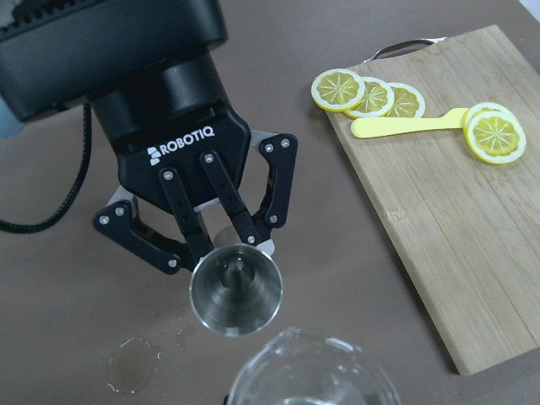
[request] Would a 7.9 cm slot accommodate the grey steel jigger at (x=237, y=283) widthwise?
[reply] Yes.
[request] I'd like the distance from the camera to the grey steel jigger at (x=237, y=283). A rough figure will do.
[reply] Depth: 23 cm.
